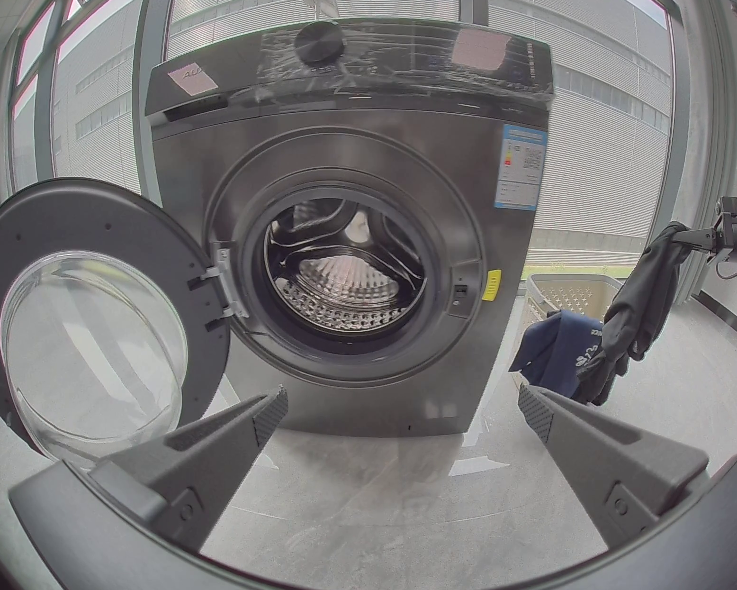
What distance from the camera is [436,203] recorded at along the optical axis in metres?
0.298

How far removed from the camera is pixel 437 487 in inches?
19.38

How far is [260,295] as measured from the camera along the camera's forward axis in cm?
41.7

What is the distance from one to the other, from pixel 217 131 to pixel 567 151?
1345 millimetres

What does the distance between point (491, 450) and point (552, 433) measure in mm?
655

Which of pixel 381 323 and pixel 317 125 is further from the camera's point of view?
pixel 381 323

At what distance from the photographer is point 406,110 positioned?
233mm

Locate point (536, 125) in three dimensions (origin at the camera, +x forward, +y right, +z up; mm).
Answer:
(220, 208, 211)

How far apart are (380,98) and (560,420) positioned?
0.318m

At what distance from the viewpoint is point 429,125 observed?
240 millimetres

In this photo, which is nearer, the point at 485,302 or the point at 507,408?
the point at 485,302

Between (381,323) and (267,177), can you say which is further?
(381,323)

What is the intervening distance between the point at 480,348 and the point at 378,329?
0.201m

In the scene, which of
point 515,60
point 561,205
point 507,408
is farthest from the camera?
point 561,205

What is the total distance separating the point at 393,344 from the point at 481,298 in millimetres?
171

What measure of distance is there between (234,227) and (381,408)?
1.520 ft

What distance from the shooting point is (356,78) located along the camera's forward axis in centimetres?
21.4

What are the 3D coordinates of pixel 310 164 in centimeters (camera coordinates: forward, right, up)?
(28.8, -7.9, 16.5)

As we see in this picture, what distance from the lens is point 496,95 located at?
0.681ft

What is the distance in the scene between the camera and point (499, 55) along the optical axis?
0.591ft

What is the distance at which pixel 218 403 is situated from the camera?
697 millimetres

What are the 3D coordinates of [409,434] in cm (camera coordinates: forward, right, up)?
(59.5, 9.8, -36.6)

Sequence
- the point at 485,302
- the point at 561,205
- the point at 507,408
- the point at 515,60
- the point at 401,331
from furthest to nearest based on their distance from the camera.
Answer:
the point at 561,205 > the point at 507,408 > the point at 401,331 > the point at 485,302 > the point at 515,60
